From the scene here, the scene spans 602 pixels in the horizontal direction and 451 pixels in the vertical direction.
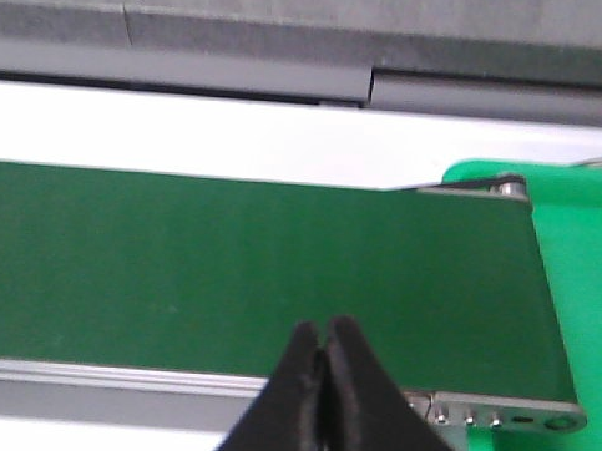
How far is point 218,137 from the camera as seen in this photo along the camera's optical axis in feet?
1.815

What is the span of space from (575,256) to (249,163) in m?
0.274

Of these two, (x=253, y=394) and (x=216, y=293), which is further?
(x=216, y=293)

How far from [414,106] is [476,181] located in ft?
0.578

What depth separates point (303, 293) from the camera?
0.360 metres

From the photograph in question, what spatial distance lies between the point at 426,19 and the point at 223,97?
20.5cm

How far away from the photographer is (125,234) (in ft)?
1.263

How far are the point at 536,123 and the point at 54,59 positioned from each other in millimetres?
461

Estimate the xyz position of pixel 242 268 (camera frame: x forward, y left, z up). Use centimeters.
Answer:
(37.0, 3.5, -2.6)

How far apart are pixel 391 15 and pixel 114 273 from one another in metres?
0.334

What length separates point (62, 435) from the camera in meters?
0.376

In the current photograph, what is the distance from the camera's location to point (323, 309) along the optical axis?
35.2cm

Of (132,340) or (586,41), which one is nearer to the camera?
(132,340)

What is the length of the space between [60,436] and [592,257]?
0.391 m

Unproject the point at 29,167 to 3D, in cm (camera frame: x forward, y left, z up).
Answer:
(42.0, 18.2, 3.9)

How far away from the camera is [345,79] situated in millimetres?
569

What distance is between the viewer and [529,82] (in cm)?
56.1

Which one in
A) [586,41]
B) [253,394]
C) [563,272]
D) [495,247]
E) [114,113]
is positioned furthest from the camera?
[114,113]

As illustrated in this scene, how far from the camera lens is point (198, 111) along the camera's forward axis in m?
0.578

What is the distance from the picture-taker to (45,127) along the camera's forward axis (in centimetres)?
55.1

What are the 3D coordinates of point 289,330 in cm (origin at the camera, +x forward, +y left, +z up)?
(34.3, 0.6, -5.8)

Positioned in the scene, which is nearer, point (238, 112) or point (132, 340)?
point (132, 340)

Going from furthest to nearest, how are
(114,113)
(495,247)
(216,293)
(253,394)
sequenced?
(114,113) > (495,247) > (216,293) > (253,394)
